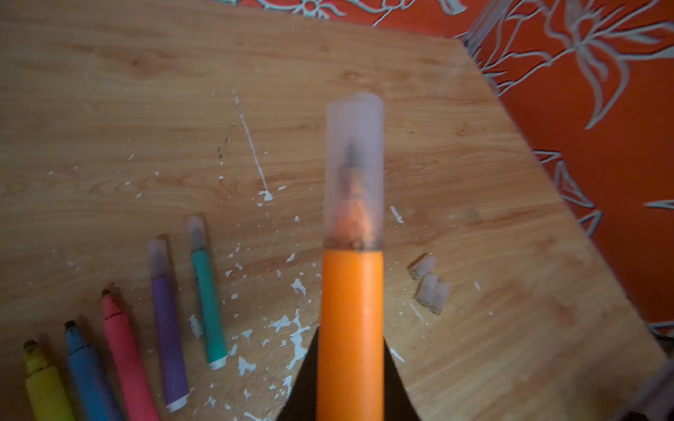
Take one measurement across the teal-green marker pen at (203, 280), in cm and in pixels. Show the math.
Physical span ≈ 13.6 cm
Edge pixels: (192, 216), (219, 367)
Span in the image = √((219 - 192)² + (367 - 216)²) = 153 px
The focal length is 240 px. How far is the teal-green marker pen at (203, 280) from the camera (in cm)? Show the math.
Depth = focal length · physical span / span in the image = 240 · 13.6 / 153 = 21.3 cm
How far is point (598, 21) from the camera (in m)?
0.445
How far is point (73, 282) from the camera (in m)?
0.205
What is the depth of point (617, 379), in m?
0.322
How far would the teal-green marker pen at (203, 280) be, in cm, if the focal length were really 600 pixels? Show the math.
Depth = focal length · physical span / span in the image = 600 · 13.6 / 153 = 53.3 cm
